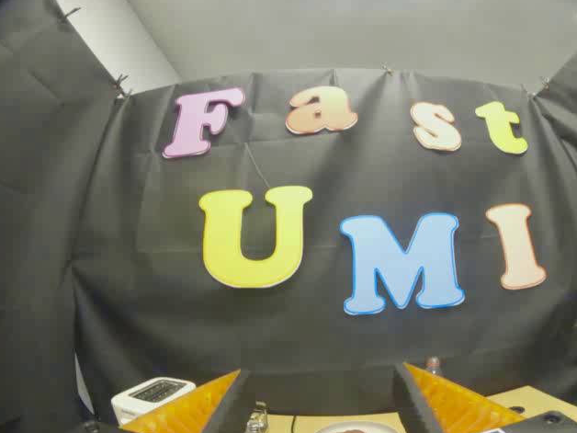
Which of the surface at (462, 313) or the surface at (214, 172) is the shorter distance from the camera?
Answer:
surface at (462, 313)
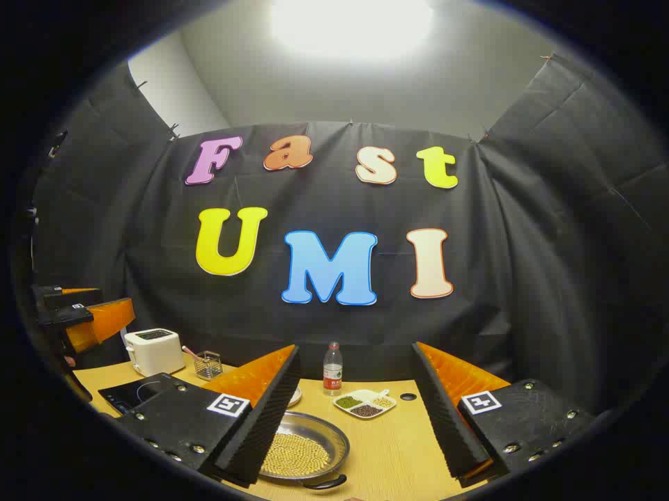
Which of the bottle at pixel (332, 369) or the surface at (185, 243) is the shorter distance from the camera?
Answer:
bottle at pixel (332, 369)
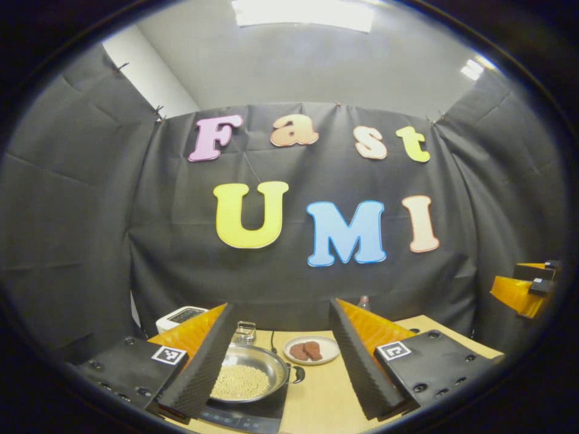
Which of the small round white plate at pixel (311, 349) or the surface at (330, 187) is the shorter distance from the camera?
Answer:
small round white plate at pixel (311, 349)
